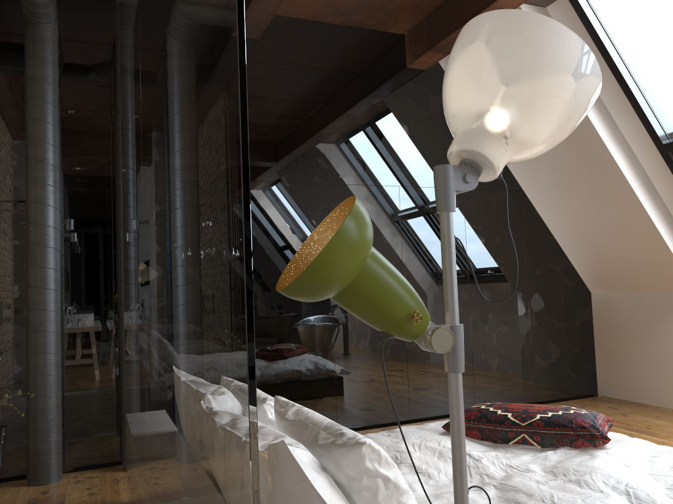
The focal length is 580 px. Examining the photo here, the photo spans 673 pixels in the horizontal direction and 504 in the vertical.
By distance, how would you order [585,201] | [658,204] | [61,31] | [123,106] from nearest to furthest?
1. [123,106]
2. [61,31]
3. [658,204]
4. [585,201]

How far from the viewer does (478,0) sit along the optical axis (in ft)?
13.7

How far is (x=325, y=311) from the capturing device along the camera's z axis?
467cm

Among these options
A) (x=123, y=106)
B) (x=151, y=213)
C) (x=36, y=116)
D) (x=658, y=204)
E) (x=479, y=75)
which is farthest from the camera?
(x=658, y=204)

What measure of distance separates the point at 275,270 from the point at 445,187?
3683 millimetres

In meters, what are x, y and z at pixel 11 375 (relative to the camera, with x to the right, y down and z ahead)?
(-2.12, 0.80, 3.80)

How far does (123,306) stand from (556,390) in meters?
3.98

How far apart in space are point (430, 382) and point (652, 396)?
1999 mm

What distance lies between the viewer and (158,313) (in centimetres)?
156

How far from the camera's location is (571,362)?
5609mm

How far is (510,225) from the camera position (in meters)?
5.45

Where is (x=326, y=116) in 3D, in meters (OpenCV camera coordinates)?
(-0.08, -1.12, 4.80)

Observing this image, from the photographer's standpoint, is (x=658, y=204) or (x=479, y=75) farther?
(x=658, y=204)

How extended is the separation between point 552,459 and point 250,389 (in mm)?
2208

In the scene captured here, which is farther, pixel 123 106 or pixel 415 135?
pixel 415 135

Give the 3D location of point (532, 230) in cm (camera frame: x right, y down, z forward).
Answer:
(187, -21, 555)

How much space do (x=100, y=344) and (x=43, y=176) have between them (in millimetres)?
1186

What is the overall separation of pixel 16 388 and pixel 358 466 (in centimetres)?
325

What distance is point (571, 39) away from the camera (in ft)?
2.93

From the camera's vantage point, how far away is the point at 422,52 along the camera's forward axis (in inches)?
193

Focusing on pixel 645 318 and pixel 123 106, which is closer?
pixel 123 106

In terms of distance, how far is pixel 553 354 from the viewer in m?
5.53

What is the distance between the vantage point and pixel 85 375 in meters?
3.96
